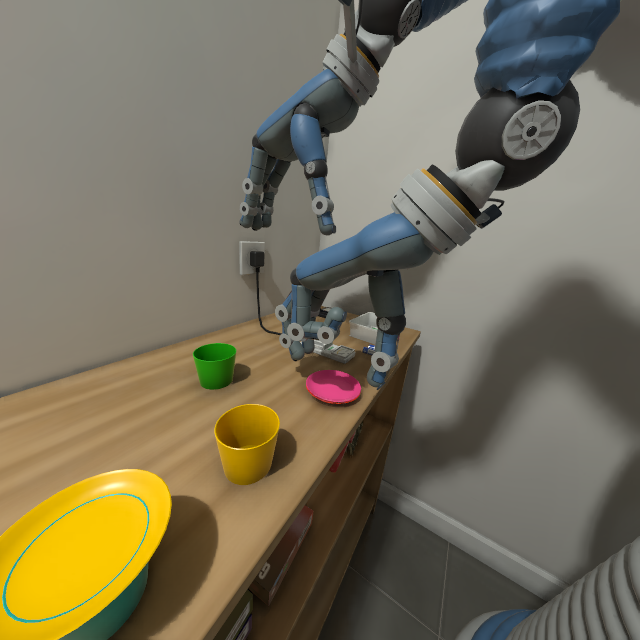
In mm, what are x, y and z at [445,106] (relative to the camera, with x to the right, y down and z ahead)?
(325, -553, 646)

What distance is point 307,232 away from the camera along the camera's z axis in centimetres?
84.9

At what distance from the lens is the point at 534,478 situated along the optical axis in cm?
73.7

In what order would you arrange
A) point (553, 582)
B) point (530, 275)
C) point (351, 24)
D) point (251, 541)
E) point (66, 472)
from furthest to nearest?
point (553, 582), point (530, 275), point (351, 24), point (66, 472), point (251, 541)

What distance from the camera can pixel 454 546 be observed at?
90.9 centimetres

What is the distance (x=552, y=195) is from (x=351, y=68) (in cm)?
55.6

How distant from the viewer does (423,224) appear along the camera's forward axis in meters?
0.228

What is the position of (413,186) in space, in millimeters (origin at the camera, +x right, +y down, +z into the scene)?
(85, -121, 226)

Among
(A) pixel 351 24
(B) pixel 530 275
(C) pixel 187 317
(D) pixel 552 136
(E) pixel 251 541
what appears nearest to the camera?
(D) pixel 552 136

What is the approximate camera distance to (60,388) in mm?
364

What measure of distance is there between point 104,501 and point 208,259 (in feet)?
1.560

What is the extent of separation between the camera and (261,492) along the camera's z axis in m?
0.248

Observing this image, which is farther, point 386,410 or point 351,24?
point 386,410

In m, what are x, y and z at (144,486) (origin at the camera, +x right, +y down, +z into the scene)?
(-0.131, 0.125, 0.187)

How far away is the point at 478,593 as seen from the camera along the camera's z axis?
79.1cm

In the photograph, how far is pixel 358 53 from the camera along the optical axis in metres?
0.335

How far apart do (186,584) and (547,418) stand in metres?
0.886

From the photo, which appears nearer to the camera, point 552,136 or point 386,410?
point 552,136

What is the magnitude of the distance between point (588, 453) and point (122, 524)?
0.996 m

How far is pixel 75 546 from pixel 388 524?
1.113 m

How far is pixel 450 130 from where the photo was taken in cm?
65.2

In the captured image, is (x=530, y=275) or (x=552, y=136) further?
(x=530, y=275)

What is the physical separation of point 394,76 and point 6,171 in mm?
857
